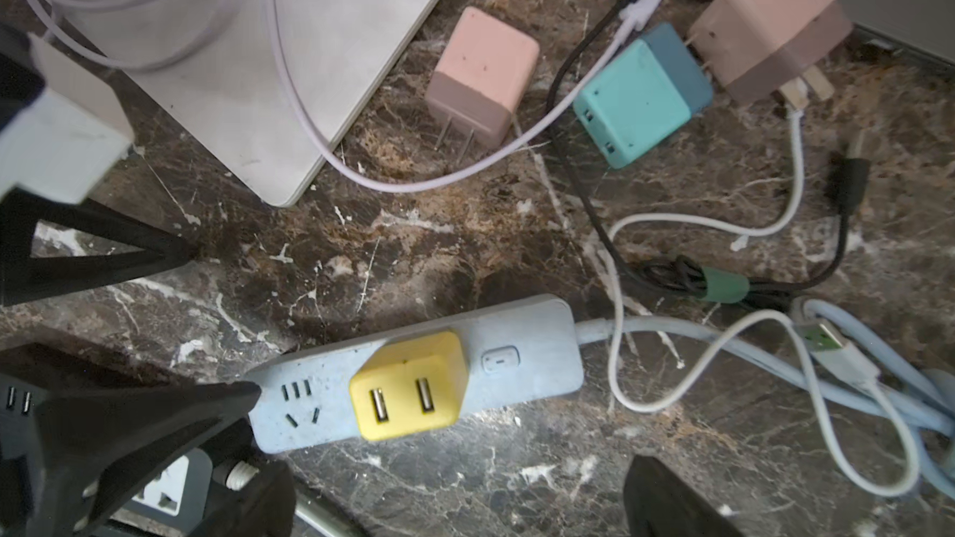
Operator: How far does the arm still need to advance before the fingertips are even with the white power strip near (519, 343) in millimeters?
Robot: Only counting the approach direction, the white power strip near (519, 343) is forward of the fingertip plane by 81 millimetres.
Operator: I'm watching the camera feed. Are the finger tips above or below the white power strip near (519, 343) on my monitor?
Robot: The finger tips appear below the white power strip near (519, 343) in the frame.
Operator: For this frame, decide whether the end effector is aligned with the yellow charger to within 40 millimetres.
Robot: yep
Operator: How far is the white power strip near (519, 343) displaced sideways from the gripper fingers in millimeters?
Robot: With respect to the gripper tips, the lateral displacement of the white power strip near (519, 343) is 27 millimetres to the right.
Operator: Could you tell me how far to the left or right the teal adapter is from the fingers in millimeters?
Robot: To be in line with the teal adapter, the fingertips should slide 82 millimetres to the right.
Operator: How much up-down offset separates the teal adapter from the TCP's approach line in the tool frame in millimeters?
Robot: Measured in the wrist cam image, the teal adapter's vertical distance from the end effector's aim line is 83 millimetres up.
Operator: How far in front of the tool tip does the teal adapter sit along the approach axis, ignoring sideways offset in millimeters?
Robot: The approach-axis offset between the TCP and the teal adapter is 116 millimetres.
